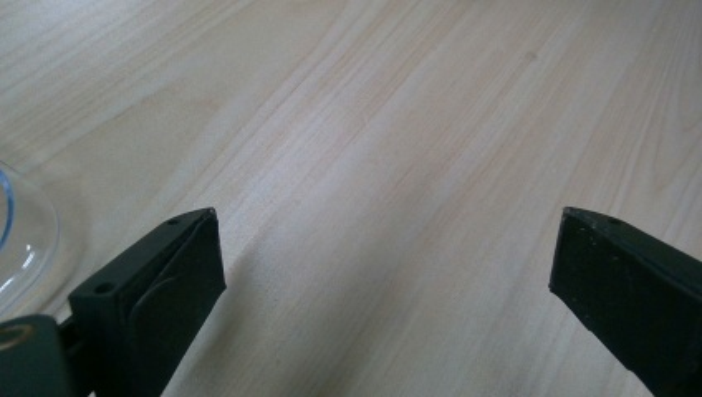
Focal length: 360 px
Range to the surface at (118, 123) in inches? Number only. 5.2
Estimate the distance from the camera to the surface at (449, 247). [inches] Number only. 5.4
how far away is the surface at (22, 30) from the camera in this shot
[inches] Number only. 5.4
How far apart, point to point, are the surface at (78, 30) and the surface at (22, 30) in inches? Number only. 0.7
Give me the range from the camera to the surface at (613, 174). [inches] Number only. 6.3
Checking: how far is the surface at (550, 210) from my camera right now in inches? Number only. 5.9
